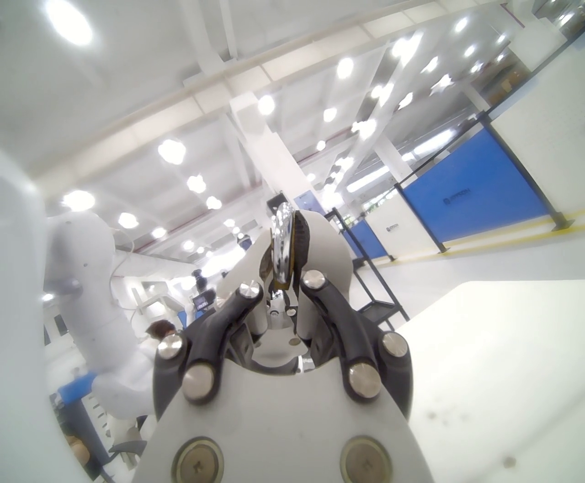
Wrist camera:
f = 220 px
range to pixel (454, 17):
336 cm
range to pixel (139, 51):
232 cm
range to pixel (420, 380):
38 cm
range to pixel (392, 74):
418 cm
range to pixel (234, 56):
291 cm
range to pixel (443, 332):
47 cm
